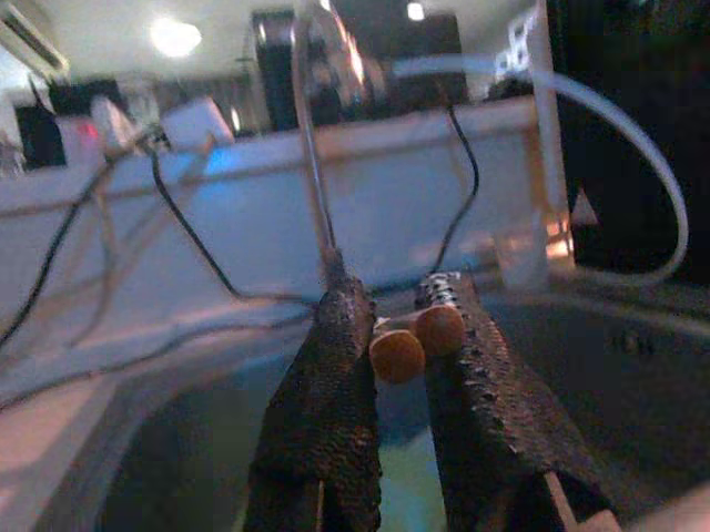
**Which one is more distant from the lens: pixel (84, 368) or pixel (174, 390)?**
pixel (84, 368)

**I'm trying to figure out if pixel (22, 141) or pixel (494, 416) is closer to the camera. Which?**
pixel (494, 416)

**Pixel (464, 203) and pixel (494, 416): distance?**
approximately 0.573 m

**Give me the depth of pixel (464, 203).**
approximately 0.609 m

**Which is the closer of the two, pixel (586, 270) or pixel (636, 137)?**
pixel (636, 137)

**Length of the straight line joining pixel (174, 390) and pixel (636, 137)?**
approximately 0.453 m

